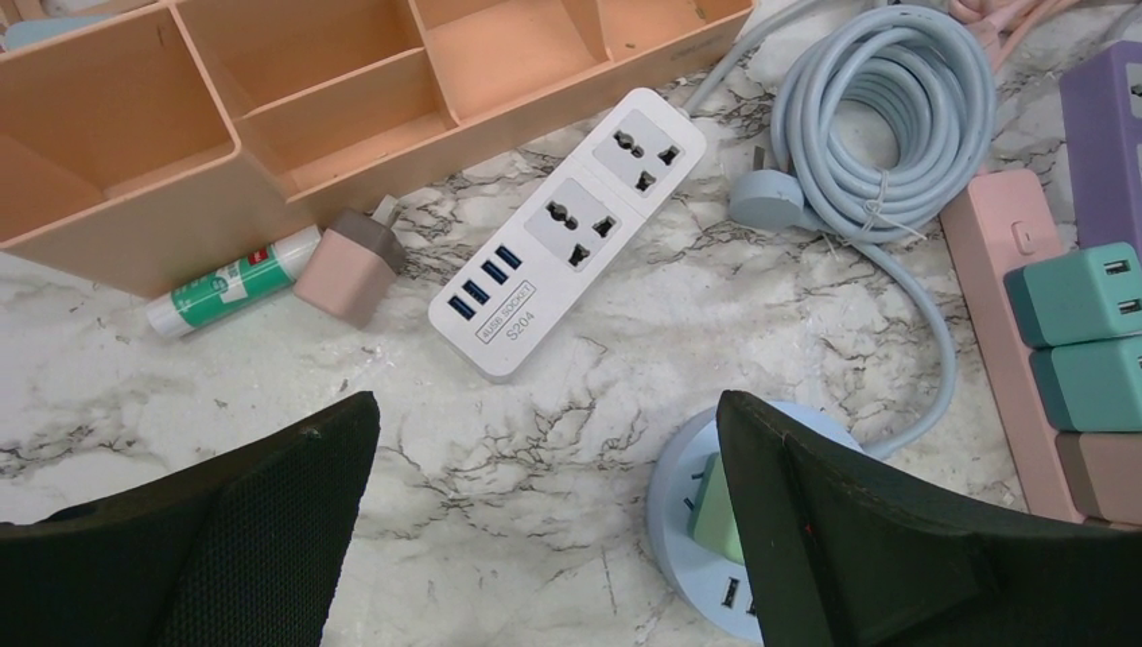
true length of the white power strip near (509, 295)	15.8 centimeters
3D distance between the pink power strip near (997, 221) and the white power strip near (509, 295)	25.8 centimeters
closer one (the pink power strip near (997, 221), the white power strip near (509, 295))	The white power strip
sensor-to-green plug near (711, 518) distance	23.1 centimeters
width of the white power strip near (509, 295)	4.8 centimeters
